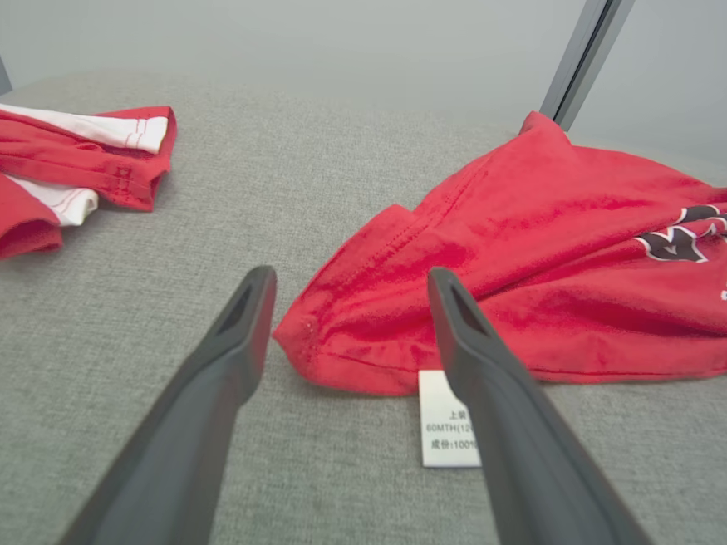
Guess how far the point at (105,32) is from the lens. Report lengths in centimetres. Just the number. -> 65.2
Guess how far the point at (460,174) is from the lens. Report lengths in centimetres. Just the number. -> 25.6
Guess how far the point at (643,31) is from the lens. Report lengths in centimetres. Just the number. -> 57.6
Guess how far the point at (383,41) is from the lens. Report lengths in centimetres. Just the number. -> 61.5
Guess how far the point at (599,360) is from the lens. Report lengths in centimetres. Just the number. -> 16.9
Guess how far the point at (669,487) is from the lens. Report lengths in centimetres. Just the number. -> 14.4
